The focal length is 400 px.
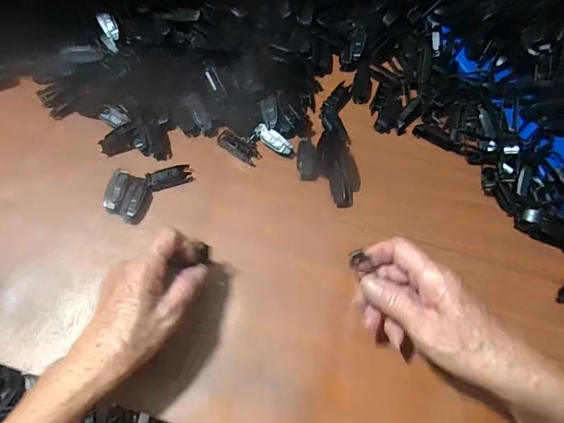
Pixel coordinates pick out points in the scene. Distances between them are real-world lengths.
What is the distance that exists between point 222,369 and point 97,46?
0.390 m

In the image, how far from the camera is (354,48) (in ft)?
1.672

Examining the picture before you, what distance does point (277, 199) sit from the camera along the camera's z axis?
1.454 ft

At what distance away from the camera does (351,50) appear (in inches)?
20.06

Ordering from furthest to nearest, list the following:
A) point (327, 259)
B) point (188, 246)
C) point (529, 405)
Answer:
point (327, 259) > point (188, 246) > point (529, 405)

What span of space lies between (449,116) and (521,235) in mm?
159

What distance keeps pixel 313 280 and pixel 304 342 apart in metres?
0.061

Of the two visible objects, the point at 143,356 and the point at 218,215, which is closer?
the point at 143,356

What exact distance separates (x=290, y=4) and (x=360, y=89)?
0.448 ft

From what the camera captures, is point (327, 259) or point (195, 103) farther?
point (195, 103)

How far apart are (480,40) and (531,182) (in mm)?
177

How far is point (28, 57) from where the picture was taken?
1.535 feet

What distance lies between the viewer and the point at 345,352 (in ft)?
1.248

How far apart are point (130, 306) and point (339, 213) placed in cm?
24.4

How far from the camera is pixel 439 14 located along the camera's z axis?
1.688 feet

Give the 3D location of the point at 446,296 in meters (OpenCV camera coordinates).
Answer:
(0.113, 0.058, 0.285)

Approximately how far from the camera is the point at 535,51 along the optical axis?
0.473 m

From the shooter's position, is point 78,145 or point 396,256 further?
point 78,145

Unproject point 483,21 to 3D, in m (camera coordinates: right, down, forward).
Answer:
(0.232, -0.220, 0.481)

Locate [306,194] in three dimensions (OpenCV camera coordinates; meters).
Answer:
(0.027, -0.019, 0.450)

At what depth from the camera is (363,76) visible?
1.662ft

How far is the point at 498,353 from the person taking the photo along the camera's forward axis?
267 mm

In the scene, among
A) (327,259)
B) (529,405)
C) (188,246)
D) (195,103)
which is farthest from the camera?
(195,103)
